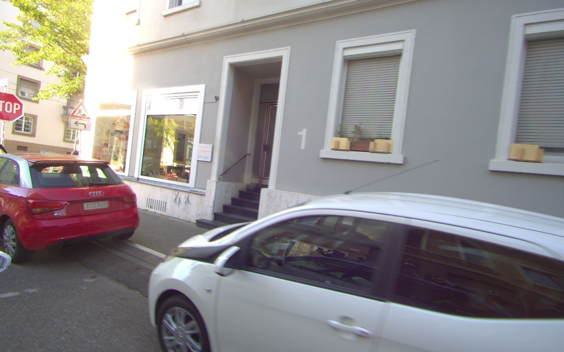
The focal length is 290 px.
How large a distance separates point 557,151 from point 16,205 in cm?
719

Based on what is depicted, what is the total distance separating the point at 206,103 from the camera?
281 inches

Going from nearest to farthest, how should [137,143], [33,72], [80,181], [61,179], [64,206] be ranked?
[64,206]
[80,181]
[61,179]
[137,143]
[33,72]

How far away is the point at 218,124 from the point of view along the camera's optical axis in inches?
273

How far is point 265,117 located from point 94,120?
20.1 feet

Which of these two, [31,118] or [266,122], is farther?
[31,118]

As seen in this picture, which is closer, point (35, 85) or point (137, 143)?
point (137, 143)

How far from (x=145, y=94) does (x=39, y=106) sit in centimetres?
2844

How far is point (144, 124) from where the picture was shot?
8.46m

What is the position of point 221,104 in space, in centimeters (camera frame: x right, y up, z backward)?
(-147, 183, -691)

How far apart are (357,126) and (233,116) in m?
3.23

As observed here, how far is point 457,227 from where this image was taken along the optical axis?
1.37m

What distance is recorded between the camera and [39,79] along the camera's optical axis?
1104 inches

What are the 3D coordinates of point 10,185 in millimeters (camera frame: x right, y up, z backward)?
(-3845, -20, -4078)

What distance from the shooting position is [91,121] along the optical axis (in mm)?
9590

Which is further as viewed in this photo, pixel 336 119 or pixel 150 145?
pixel 150 145

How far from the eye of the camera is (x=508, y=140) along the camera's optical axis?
408cm

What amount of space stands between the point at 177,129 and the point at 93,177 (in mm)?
11914

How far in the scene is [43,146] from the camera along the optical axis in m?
29.0

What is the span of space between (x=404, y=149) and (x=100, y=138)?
42.8 meters

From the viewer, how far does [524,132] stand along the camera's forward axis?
408 cm

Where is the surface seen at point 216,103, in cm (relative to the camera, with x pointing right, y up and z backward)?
(-163, 187, -701)

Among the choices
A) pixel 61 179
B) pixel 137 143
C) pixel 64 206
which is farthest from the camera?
pixel 137 143
